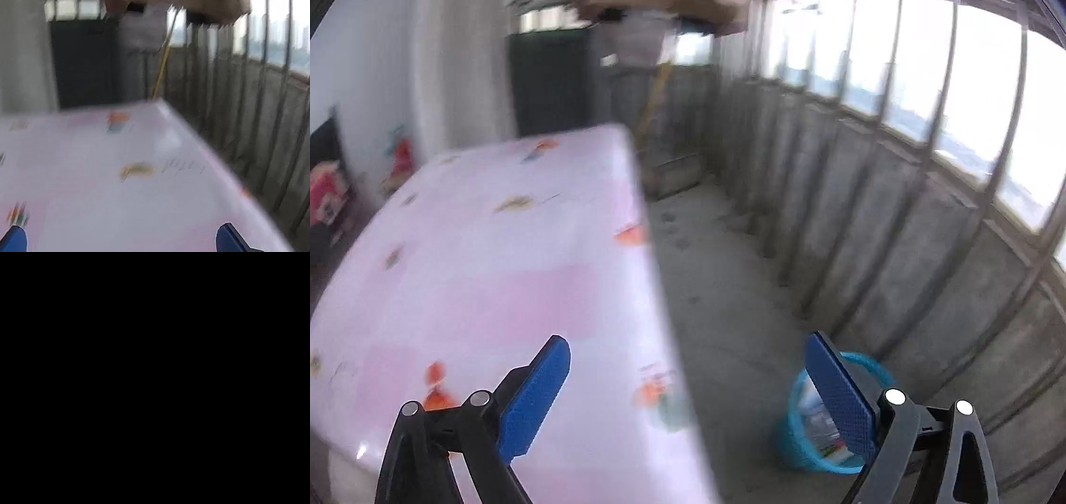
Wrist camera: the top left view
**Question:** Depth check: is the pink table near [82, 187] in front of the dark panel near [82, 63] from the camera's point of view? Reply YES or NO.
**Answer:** YES

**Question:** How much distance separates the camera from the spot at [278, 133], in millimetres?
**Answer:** about 991 millimetres

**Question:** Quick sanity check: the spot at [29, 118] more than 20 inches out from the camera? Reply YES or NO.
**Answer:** YES

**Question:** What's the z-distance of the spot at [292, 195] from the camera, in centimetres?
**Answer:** about 89.1 centimetres

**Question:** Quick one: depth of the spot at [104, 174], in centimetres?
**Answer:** about 41.8 centimetres

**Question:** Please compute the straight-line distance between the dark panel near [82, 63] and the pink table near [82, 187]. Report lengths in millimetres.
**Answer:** about 758 millimetres

